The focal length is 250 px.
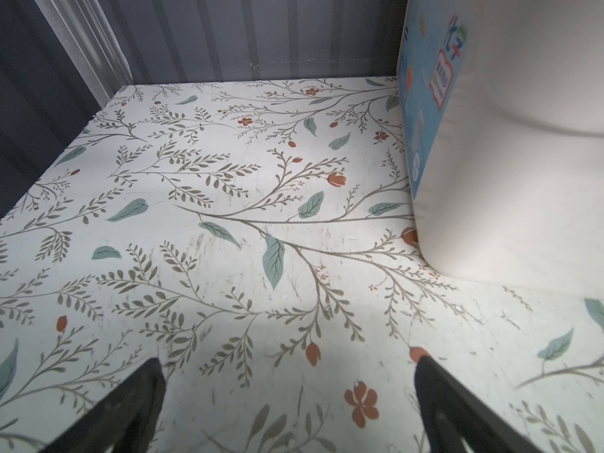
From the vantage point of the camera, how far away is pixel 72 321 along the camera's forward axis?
0.151 meters

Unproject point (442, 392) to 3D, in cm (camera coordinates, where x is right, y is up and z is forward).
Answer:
(4.3, -4.8, 8.0)

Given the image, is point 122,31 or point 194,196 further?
point 122,31

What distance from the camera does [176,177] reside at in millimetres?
225

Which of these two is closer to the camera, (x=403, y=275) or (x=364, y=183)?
(x=403, y=275)

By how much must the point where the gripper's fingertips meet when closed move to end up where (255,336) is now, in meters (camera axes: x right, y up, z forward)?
(-0.021, -0.009, 0.052)

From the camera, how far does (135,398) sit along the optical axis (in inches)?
2.94

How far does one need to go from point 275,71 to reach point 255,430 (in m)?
0.392

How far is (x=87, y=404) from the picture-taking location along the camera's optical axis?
12.6cm

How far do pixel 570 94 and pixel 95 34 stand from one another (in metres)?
0.471

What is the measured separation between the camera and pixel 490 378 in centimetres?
13.4

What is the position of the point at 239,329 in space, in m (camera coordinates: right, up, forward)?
(-0.037, -0.057, 0.147)

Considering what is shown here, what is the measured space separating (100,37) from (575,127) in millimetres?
476

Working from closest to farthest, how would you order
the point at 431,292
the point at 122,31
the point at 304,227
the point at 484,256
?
the point at 484,256 → the point at 431,292 → the point at 304,227 → the point at 122,31

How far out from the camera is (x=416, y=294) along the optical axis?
0.160 m

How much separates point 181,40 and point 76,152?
20.0cm

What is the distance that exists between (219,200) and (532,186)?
0.620 feet

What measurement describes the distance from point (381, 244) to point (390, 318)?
4.8cm

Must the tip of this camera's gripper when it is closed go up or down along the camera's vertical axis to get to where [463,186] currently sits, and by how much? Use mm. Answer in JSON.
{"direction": "up", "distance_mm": 67}

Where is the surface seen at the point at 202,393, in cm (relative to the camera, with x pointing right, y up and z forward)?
(-5.2, -8.1, 12.9)

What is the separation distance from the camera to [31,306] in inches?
6.19

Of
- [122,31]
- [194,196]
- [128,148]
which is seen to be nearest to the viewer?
[194,196]

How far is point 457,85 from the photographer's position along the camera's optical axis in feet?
0.389

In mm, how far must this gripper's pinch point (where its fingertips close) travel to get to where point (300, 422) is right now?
47

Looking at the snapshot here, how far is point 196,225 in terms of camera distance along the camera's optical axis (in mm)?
194

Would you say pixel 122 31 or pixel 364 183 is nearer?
pixel 364 183

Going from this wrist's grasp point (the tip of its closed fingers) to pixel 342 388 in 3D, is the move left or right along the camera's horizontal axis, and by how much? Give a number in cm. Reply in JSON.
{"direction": "right", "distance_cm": 2.7}
